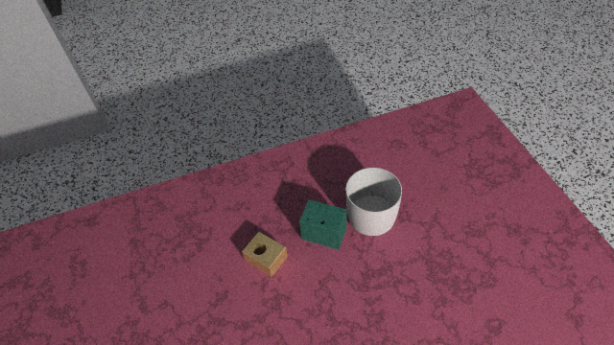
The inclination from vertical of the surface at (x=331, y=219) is 90 degrees.
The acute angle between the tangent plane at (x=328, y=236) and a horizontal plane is 90 degrees.
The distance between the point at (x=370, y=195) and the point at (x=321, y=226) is 15.8 centimeters.
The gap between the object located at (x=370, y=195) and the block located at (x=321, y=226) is 0.6 centimeters.
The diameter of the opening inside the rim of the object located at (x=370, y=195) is 9.9 centimeters.
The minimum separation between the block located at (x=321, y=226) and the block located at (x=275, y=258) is 4.5 centimeters.
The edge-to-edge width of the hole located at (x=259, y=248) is 2.5 centimeters.
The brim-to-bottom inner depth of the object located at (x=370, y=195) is 8.4 centimeters.
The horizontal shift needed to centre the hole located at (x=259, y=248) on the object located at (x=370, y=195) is 23.1 centimeters.
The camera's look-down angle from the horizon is 51 degrees.
